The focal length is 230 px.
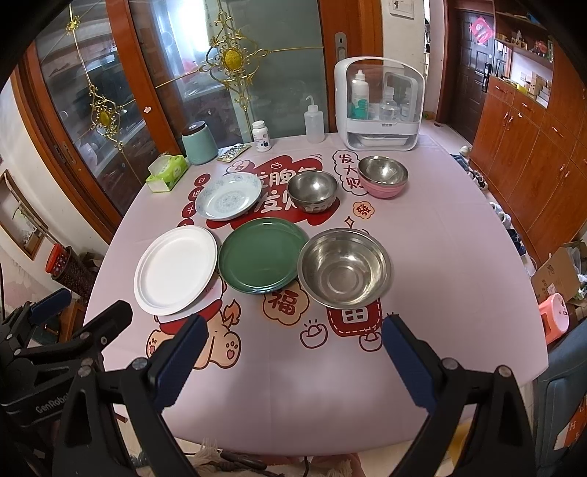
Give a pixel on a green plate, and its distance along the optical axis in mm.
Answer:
[261,255], 438 mm

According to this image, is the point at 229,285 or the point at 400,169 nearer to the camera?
the point at 229,285

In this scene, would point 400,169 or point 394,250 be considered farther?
point 400,169

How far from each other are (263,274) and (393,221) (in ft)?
0.984

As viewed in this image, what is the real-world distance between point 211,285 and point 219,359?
0.148 metres

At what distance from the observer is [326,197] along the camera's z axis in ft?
1.544

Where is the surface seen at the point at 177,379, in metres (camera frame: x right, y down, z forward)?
(-0.050, 0.054, 0.076)

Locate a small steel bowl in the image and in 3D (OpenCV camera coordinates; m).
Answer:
(313, 190), at (0.042, -0.139, 0.492)

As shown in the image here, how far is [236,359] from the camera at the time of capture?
1.086 feet

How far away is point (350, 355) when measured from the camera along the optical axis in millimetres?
316

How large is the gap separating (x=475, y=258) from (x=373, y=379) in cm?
34.2

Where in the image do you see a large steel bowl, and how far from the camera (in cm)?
(344, 267), 40.5 cm

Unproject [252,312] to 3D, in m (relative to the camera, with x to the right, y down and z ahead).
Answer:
(-0.072, 0.105, 0.377)

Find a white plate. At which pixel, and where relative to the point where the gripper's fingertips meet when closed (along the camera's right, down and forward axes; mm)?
[176,270], offset (-262, 4, 317)

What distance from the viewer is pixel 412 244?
417mm

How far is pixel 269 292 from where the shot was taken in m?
0.396

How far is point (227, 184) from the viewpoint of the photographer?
1.903 feet

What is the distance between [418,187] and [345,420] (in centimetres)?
55.4

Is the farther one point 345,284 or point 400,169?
point 400,169

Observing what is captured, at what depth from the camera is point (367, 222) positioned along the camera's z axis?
0.462 meters

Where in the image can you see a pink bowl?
(382,176)

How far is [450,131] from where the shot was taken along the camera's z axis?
220.4cm

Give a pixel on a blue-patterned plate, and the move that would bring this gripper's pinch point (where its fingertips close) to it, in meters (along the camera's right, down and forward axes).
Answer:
(228, 201), offset (-0.170, -0.168, 0.418)
